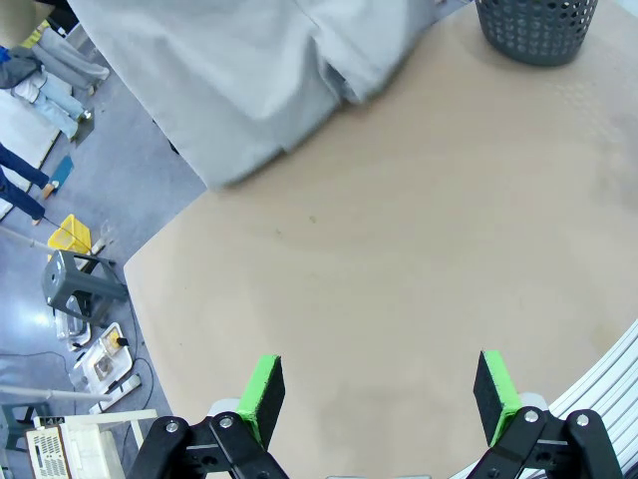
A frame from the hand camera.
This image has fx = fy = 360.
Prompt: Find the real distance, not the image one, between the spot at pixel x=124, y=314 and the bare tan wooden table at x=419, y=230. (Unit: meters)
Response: 1.854

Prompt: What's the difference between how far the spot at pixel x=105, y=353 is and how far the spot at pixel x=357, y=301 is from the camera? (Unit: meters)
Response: 1.231

